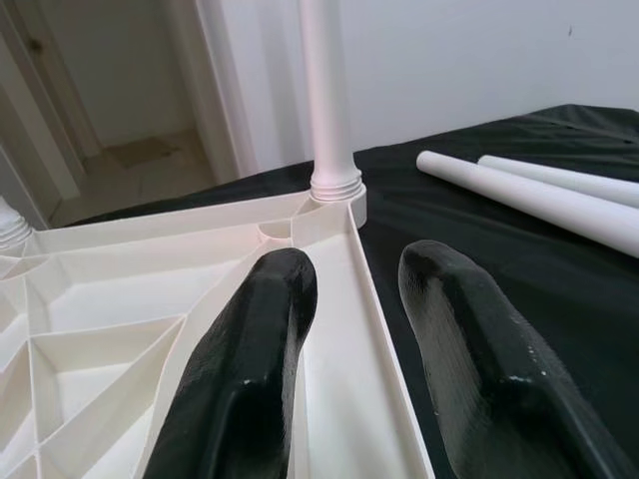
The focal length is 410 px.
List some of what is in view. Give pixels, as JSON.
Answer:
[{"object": "fitted leg", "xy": [325, 91]}]

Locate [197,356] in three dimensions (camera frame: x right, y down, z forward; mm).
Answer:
(-20, 19, 65)

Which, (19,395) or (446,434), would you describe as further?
(19,395)

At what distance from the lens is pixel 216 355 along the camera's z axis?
2.45 inches

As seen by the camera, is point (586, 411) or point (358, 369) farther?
point (358, 369)

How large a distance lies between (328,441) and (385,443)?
0.99 inches

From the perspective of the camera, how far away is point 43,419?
0.184m

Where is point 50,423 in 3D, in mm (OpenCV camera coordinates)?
(-125, 85, 187)

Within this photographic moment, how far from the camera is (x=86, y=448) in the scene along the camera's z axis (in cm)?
17.4

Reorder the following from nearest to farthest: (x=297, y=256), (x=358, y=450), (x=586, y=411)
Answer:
(x=586, y=411), (x=297, y=256), (x=358, y=450)

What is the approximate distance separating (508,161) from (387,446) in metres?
0.339

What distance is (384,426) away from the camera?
0.181 meters

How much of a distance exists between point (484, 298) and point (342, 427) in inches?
5.53

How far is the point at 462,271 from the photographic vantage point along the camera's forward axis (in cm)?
7.6

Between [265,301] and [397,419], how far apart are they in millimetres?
135

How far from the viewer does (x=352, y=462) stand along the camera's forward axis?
171 millimetres

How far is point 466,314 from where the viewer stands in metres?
0.066

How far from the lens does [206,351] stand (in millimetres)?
65
